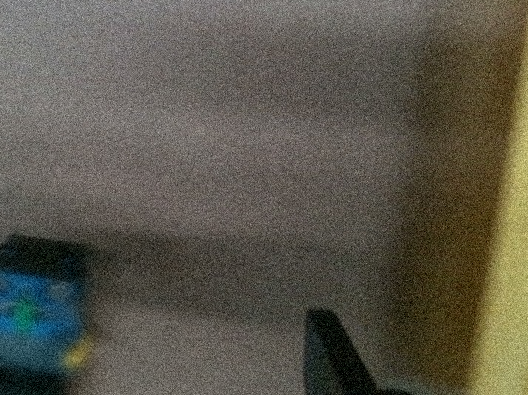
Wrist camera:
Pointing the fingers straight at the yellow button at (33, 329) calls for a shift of 4.1 cm to the left and 1.9 cm down.
